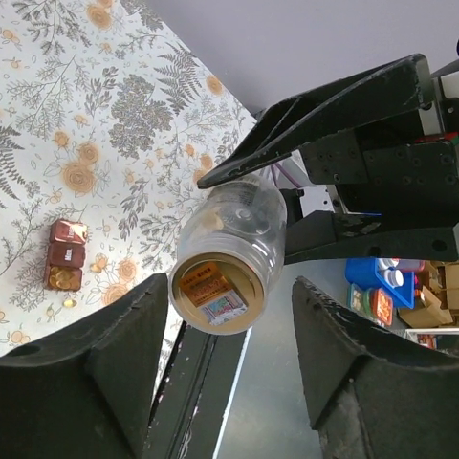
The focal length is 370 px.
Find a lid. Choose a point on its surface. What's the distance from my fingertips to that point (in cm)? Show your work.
Where the fingertips would meet: at (227, 281), depth ≈ 14.9 cm
Lid: at (217, 294), depth ≈ 14.5 cm
Forward = object depth - fingertip depth = 14.5 - 14.9 = -0.4 cm
Right of the fingertips ≈ -0.4 cm
Down from the fingertips ≈ 0.4 cm
Straight-line distance = √(forward² + right² + down²) = √((-0.4)² + (-0.4)² + 0.4²) = 0.7 cm
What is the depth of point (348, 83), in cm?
18.9
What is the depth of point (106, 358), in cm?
7.9
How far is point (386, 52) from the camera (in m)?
0.68
